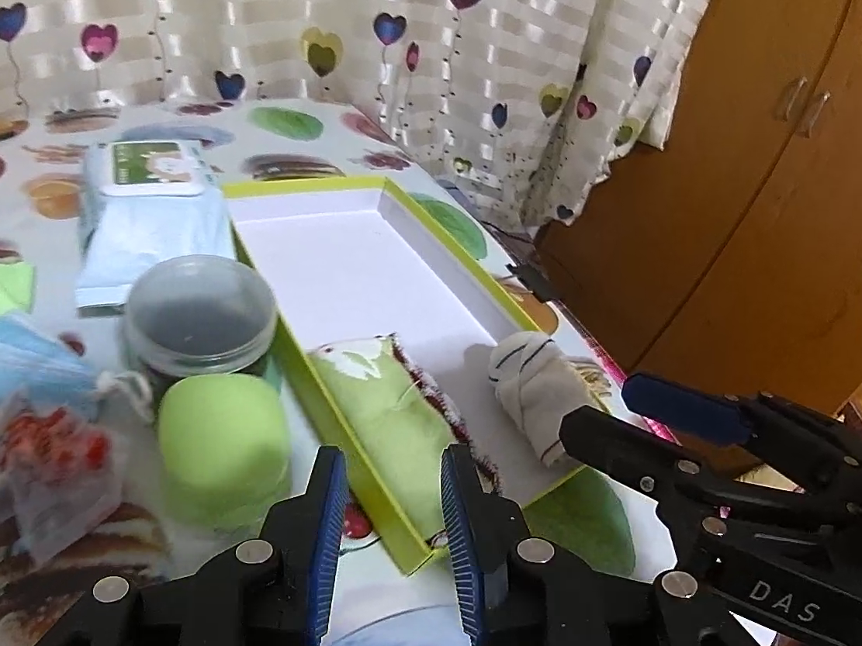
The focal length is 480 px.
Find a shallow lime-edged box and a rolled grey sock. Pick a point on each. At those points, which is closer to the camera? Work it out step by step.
Shallow lime-edged box: pixel (362, 267), depth: about 34.8 cm
Rolled grey sock: pixel (536, 381), depth: about 25.2 cm
Compare the depths: 25.2 < 34.8
Answer: rolled grey sock
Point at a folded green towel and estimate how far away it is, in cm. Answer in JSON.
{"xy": [392, 405], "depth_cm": 21.9}
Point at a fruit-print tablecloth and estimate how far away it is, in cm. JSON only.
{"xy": [27, 585], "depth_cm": 13.7}
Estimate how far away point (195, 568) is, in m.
0.174
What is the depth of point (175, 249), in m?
0.241
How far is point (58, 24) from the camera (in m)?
0.357
